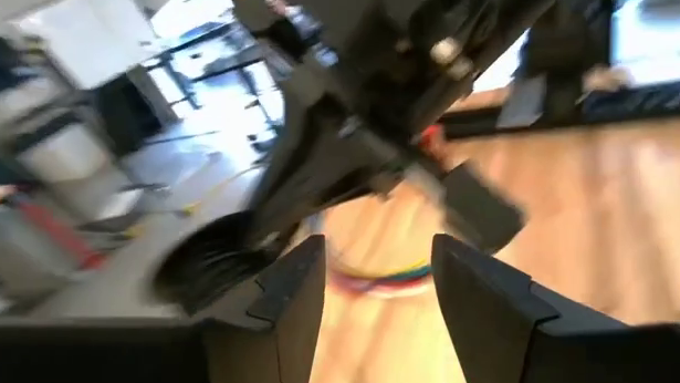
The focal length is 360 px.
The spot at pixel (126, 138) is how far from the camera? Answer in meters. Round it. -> around 4.0 m
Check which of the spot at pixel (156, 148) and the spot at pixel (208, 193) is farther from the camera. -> the spot at pixel (156, 148)
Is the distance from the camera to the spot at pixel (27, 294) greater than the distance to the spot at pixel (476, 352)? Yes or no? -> yes
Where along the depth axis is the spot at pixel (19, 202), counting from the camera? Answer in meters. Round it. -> around 2.5 m
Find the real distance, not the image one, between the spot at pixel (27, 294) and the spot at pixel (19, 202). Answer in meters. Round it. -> around 0.7 m
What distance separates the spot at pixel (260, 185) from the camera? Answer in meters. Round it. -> around 0.2 m
